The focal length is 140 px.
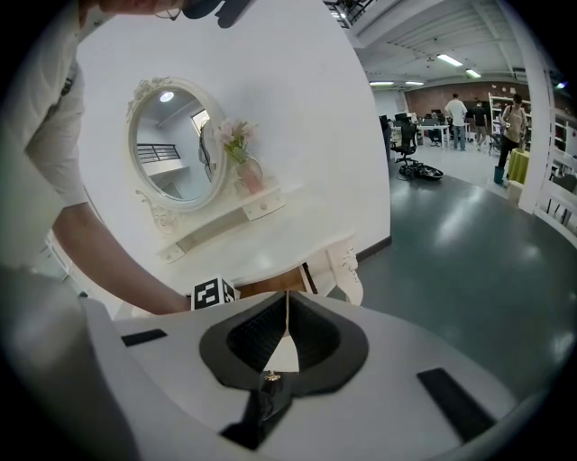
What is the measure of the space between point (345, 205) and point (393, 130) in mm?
5419

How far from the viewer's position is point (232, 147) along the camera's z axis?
411mm

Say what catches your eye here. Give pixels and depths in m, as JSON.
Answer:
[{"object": "white desk", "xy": [266, 250], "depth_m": 0.365}]

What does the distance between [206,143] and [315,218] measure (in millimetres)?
578

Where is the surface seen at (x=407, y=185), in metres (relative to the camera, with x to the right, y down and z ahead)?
(1.794, -0.654, 1.658)

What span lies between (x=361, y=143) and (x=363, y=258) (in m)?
0.872

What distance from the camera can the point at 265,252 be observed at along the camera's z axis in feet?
1.184

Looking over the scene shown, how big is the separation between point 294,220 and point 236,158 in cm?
31.8

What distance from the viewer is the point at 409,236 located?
1042 mm

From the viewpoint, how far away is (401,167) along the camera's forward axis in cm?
200.1

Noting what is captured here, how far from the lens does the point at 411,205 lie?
4.345 feet

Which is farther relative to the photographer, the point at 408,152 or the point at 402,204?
the point at 408,152

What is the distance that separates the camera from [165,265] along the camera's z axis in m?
0.563

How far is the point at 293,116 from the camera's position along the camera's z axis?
0.494 m

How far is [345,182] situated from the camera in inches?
27.44

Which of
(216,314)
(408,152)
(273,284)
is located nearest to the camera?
(216,314)

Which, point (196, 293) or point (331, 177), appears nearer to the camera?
point (196, 293)

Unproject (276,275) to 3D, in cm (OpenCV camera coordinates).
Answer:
(-3.2, 10.9, 30.4)
